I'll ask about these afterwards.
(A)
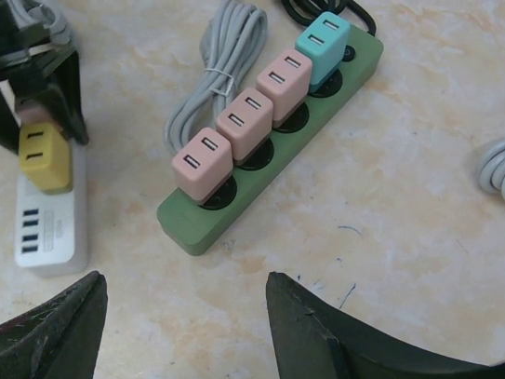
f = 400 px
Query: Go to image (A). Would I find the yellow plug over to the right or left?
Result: Left.
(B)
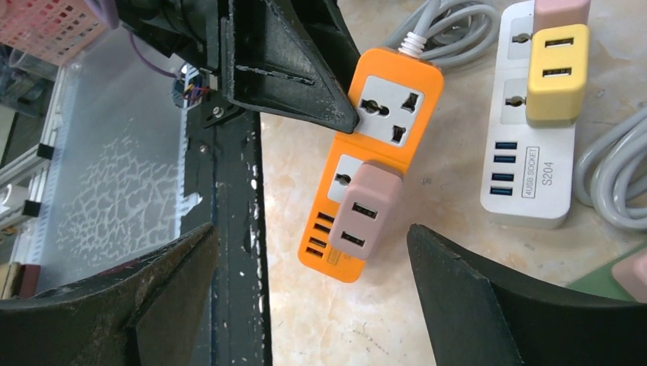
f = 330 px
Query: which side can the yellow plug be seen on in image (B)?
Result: Right.
